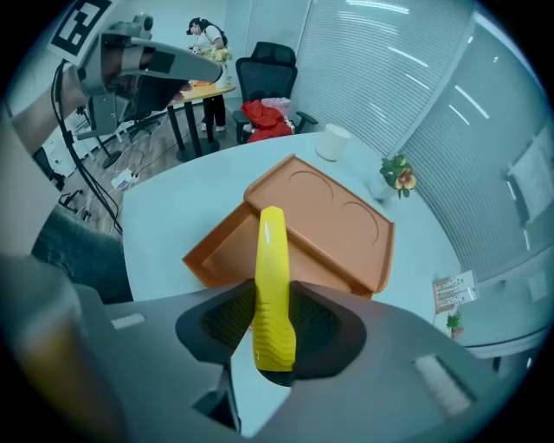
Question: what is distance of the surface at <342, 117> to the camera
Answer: approximately 72.6 cm

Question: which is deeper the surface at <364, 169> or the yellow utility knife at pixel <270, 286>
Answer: the surface at <364, 169>

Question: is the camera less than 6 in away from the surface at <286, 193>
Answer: no

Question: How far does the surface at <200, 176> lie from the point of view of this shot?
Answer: approximately 27.1 cm

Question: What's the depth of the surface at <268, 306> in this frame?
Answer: approximately 9.7 cm

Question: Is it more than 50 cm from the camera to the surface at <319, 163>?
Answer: no

